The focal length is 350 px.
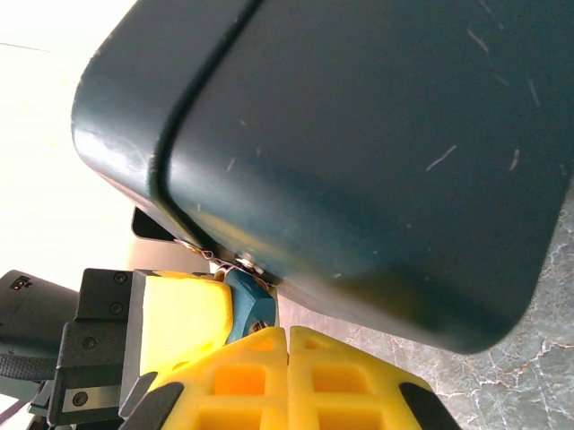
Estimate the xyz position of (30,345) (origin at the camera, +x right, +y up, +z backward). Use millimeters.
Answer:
(-153, -78, -204)

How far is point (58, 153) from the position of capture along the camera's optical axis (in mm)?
712

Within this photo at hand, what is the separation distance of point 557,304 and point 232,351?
0.111 meters

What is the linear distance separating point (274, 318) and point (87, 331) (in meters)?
0.096

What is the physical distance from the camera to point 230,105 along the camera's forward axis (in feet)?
0.198

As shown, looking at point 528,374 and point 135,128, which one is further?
point 528,374

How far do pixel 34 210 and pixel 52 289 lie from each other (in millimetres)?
582

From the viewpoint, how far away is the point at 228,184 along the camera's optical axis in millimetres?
60

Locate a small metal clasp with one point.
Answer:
[247,262]

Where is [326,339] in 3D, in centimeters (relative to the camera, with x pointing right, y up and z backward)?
(0.8, -3.0, -8.2)

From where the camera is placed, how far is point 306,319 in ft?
1.328

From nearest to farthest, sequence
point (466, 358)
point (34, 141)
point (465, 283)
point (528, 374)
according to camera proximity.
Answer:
point (465, 283) < point (528, 374) < point (466, 358) < point (34, 141)

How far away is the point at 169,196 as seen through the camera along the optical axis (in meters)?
0.067

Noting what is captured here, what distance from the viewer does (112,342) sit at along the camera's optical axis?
0.539 ft

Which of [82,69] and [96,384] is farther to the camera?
[82,69]

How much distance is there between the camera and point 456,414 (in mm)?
159

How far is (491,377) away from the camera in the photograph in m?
0.141
